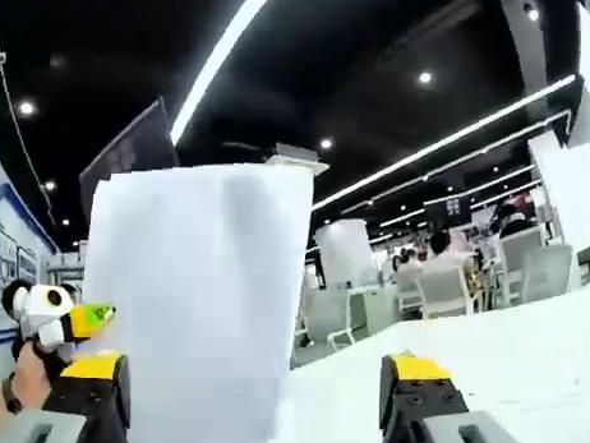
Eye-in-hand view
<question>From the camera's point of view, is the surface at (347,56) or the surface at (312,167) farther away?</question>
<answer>surface at (312,167)</answer>
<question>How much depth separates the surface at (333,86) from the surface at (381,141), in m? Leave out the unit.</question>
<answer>1.14</answer>
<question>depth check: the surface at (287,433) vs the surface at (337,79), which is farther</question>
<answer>surface at (337,79)</answer>
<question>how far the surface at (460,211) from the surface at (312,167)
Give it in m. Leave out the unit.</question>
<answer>1.94</answer>
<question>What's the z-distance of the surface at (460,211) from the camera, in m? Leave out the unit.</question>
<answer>2.58</answer>
